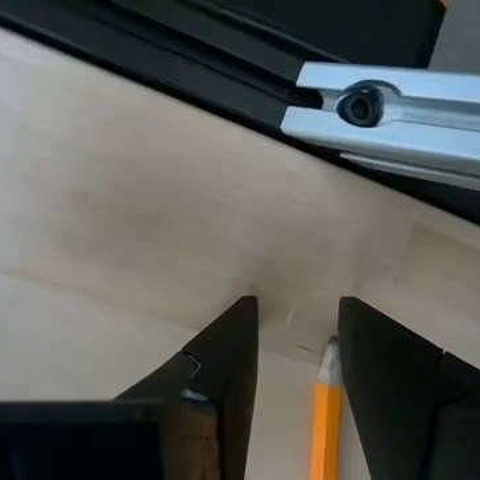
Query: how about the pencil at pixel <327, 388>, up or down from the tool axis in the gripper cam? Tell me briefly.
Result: Direction: down.
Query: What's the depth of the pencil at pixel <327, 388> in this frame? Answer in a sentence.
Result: It's 11.8 centimetres away.
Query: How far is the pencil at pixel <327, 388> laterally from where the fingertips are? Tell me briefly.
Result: Probably 0.6 centimetres to the right.
